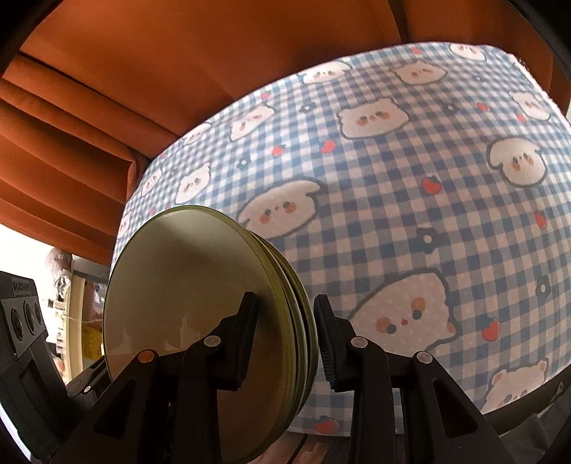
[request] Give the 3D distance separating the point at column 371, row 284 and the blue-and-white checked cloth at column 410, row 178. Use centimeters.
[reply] approx. 12.2 centimeters
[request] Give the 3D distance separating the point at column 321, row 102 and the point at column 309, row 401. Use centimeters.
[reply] approx. 41.1 centimeters
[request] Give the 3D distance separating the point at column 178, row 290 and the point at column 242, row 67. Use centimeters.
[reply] approx. 45.1 centimeters
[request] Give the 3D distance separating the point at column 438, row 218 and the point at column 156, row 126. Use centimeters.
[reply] approx. 62.4 centimeters
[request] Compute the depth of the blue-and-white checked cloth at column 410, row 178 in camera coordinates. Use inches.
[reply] approx. 8.0 inches
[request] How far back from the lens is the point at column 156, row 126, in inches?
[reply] approx. 17.5 inches
